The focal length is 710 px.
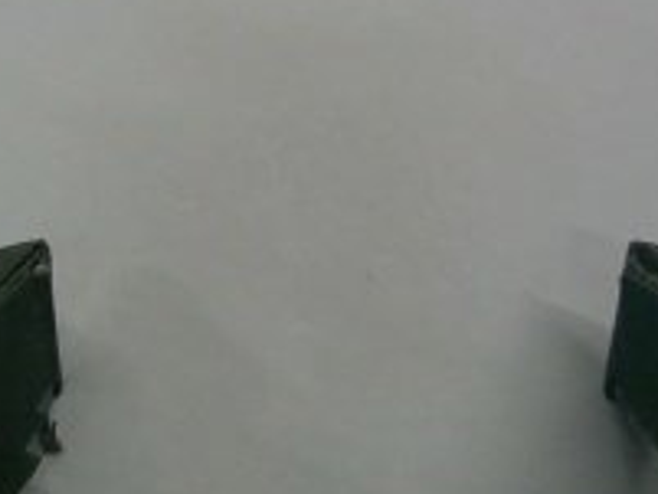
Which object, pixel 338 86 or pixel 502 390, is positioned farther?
pixel 338 86

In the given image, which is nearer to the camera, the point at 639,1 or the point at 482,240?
the point at 482,240

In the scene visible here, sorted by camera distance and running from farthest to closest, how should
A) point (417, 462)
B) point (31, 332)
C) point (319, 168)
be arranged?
point (319, 168) > point (417, 462) > point (31, 332)

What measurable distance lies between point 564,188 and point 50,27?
0.335 feet

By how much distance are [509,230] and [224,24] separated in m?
0.068

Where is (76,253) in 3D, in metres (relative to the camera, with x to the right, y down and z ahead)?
(-0.042, 0.001, 0.115)

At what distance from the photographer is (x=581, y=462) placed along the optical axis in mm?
108

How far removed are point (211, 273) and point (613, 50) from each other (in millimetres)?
91

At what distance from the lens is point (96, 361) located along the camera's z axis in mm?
107

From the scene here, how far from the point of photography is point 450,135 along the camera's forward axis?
13.2 centimetres

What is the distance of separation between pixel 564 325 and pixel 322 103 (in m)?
0.058

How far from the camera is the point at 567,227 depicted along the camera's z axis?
0.125 m

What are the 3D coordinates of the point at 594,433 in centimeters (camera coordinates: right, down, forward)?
(4.0, 2.8, 11.0)

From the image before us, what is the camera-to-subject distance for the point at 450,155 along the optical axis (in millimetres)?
130

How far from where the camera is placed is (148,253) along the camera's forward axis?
0.382ft

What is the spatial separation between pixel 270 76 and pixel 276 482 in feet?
0.242

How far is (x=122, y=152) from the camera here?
0.409 feet

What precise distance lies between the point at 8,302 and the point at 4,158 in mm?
56

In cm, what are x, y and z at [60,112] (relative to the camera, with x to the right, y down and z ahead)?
(-4.9, -2.5, 12.7)

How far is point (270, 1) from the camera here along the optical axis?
143 millimetres

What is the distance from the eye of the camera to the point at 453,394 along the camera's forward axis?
111 mm

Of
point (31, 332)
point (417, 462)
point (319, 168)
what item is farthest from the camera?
point (319, 168)
